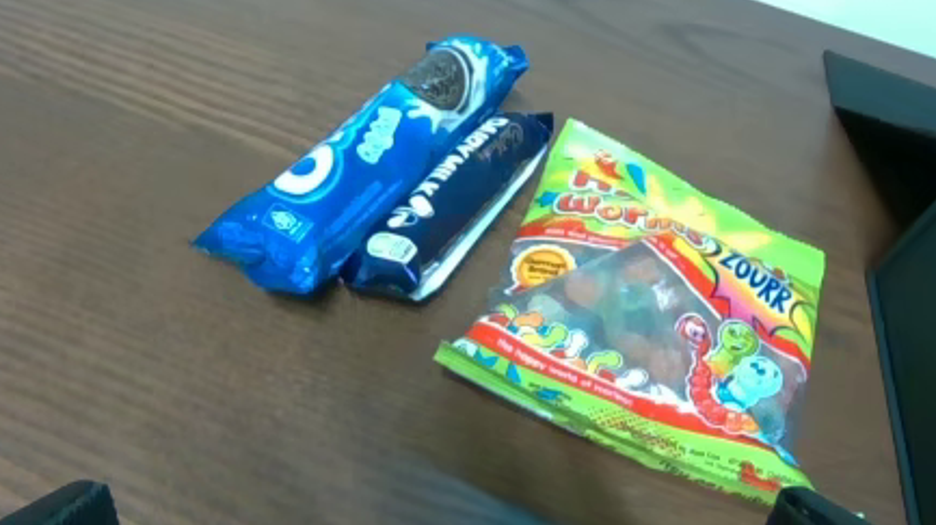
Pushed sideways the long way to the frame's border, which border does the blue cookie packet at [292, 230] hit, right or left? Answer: Right.
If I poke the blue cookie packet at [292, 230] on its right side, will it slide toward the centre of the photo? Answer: No.
